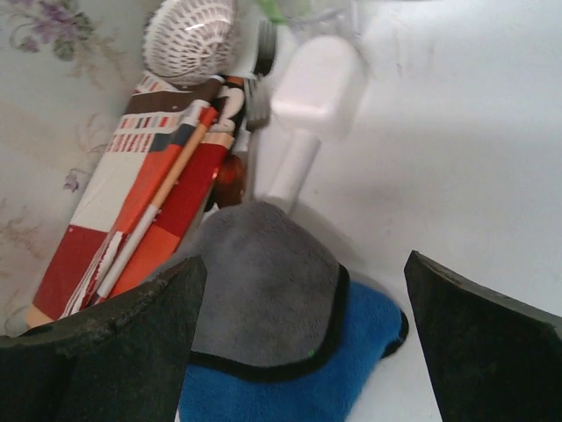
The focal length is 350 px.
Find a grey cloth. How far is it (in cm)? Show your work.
Position in the image: (272, 276)
Opposite edges: (195, 351), (311, 235)
Apparent size = sqrt((311 - 195)**2 + (351 - 235)**2) = 164 px
Physical size ~ 11.8 cm
Distance = focal length * physical size / apparent size = 350 * 11.8 / 164 = 25.2 cm
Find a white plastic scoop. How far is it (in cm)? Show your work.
Position in the image: (320, 90)
Opposite edges: (271, 104), (342, 139)
Apparent size = sqrt((342 - 271)**2 + (139 - 104)**2) = 79 px
Physical size ~ 6.8 cm
Distance = focal length * physical size / apparent size = 350 * 6.8 / 79 = 30.1 cm
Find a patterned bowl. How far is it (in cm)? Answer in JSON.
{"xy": [191, 35], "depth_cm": 38.6}
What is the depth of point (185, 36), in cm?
38.5
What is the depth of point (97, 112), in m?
0.40
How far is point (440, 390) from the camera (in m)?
0.10
